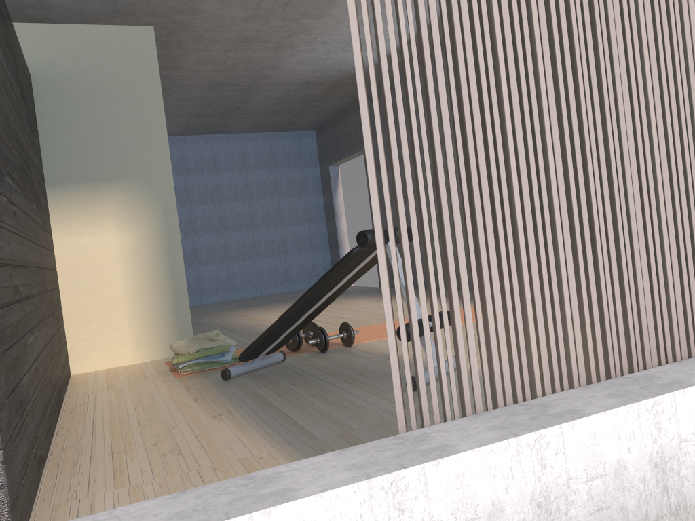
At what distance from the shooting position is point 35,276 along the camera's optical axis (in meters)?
2.82

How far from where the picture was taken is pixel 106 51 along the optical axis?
4.44 metres

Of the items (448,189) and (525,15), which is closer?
(525,15)

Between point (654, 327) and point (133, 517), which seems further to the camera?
point (654, 327)

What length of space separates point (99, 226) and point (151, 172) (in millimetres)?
555

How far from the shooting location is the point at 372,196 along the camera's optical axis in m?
1.34

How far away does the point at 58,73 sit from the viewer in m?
4.32

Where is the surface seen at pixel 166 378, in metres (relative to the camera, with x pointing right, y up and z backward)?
(-1.13, -0.73, -3.74)

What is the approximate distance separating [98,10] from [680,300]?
472 centimetres

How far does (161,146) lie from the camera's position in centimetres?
458

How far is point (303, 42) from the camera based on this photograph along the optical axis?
606 centimetres

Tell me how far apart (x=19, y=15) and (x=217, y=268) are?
18.6ft

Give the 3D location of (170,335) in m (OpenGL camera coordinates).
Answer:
(-1.34, -0.57, -4.57)

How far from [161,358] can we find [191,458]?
2549 millimetres

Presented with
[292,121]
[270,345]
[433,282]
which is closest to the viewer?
[433,282]

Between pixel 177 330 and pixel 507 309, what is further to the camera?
pixel 177 330

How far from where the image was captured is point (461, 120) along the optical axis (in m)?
1.48

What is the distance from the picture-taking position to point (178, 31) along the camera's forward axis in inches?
212

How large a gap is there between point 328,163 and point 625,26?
8722 millimetres

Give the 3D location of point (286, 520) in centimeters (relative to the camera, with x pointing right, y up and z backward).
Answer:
(-11, -45, -103)

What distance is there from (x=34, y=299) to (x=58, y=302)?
151 centimetres

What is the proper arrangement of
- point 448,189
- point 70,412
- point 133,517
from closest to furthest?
1. point 133,517
2. point 70,412
3. point 448,189

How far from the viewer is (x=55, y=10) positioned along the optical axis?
4671mm
